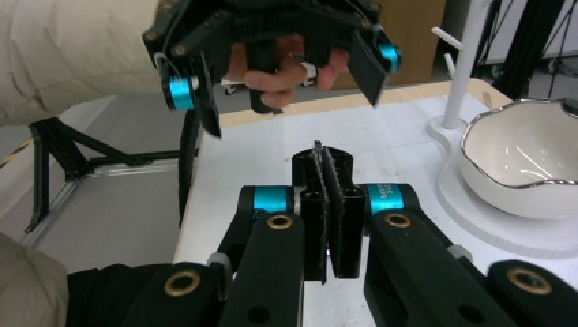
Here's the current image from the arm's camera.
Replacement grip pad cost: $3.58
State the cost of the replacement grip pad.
The replacement grip pad costs $3.58.
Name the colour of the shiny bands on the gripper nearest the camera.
The shiny bands are bright turquoise blue.
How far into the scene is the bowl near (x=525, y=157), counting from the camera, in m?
Approx. 0.337 metres
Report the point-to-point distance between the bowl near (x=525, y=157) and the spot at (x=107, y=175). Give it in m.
Approx. 2.001 metres
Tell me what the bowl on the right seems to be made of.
The bowl seems to be made of glazed ceramic.
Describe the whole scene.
A black gripper with its jaws together reaches over a pale tabletop, while a hand holds a similar black device on the far side. A bowl with a wavy dark rim is on the right, beside a white stand with an upright post. Black frame parts and a grey floor can be seen beyond the table.
